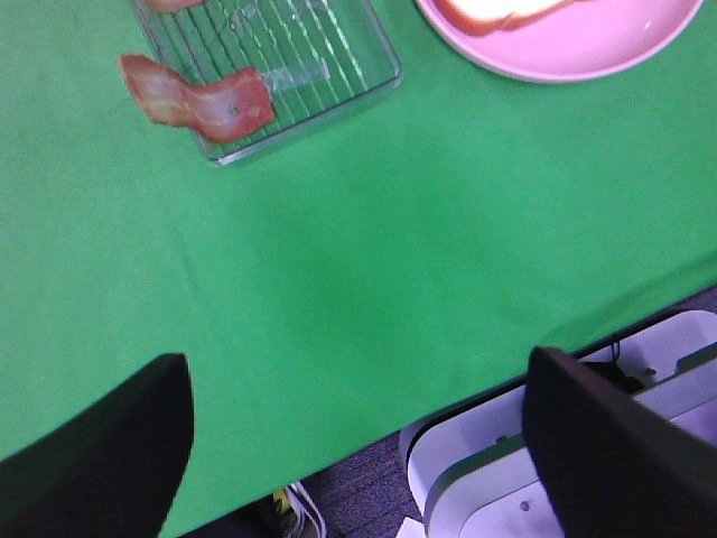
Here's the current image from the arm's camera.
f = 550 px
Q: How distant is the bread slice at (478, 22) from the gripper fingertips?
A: I'd put it at 31.7 centimeters.
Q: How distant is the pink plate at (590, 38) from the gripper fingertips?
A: I'd put it at 36.0 centimeters.
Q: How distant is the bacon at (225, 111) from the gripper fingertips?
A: I'd put it at 29.7 centimeters.
